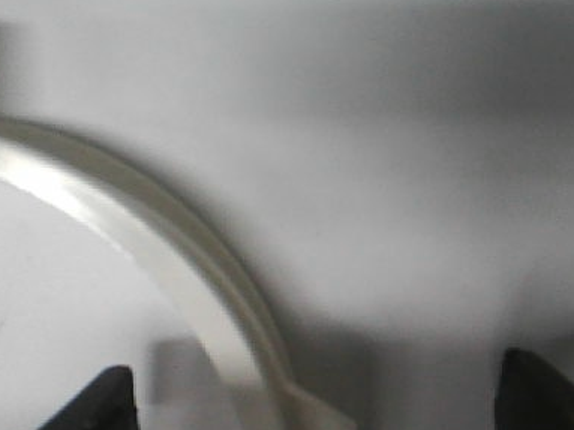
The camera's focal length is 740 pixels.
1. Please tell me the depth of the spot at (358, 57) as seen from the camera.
11.9 centimeters.
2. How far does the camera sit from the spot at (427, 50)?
11.7 centimeters.
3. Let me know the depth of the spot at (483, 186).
12.0 centimeters.
